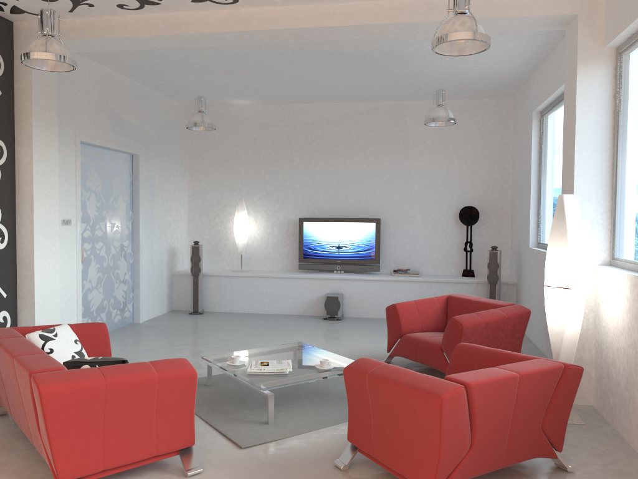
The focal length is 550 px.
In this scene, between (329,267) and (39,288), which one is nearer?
(39,288)

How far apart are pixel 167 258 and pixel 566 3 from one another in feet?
22.1

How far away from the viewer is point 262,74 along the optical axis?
747 cm

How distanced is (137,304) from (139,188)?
5.58ft

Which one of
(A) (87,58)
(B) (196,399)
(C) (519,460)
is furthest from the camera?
(A) (87,58)

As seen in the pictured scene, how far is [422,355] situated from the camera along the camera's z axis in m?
5.37

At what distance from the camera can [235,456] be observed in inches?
144

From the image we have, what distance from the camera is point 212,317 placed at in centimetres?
862

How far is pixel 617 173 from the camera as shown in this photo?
455 centimetres

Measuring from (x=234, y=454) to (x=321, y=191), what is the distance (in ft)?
20.2

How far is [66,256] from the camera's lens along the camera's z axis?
6423mm

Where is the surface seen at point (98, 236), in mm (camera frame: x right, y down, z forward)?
(-2883, -45, 7211)

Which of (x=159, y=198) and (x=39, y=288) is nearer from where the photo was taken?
(x=39, y=288)

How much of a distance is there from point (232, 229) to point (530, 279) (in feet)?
16.3

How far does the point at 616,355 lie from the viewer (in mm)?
4188

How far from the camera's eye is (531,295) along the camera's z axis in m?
7.27

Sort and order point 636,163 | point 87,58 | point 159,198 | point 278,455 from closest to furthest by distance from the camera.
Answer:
point 278,455
point 636,163
point 87,58
point 159,198

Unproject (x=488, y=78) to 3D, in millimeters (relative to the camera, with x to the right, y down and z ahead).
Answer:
(2327, -2207, 7601)

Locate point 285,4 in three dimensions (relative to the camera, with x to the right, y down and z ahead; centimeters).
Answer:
(-30, -212, 500)

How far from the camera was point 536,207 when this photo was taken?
24.2ft

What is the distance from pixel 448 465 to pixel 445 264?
6.39 m

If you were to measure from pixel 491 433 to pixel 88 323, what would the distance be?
328 cm
